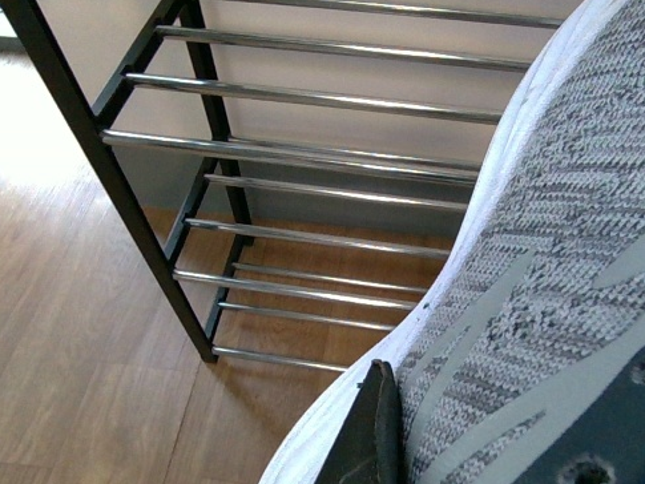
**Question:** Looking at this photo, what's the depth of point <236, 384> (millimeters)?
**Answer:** About 701 mm from the camera.

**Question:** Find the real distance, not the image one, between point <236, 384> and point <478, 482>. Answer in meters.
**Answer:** Best guess: 0.670 m.

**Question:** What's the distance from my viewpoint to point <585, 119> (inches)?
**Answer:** 4.2 in.

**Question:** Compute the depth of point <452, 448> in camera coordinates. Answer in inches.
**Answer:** Around 2.8 in.

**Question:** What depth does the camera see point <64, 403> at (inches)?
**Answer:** 27.2 in from the camera.

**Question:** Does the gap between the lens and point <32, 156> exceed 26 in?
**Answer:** Yes

